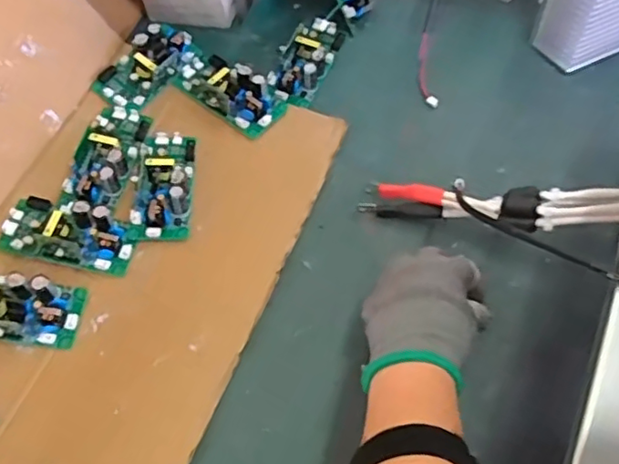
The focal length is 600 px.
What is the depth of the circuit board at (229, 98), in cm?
61.3
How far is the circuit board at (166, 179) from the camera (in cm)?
55.5
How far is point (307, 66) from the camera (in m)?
0.626
